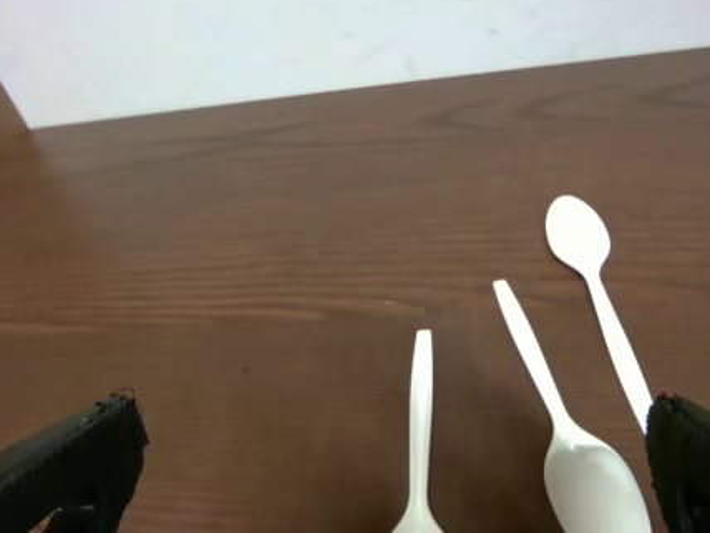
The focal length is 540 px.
lateral move to align with the white handle at column 626, row 366 - right by 0.12 metres
TCP lateral offset to the white spoon at column 578, row 236 - right by 0.12 metres
the white handle at column 626, row 366 along-axis offset from the jaw tips - 0.15 metres
the white spoon at column 578, row 236 depth value - 0.35 metres
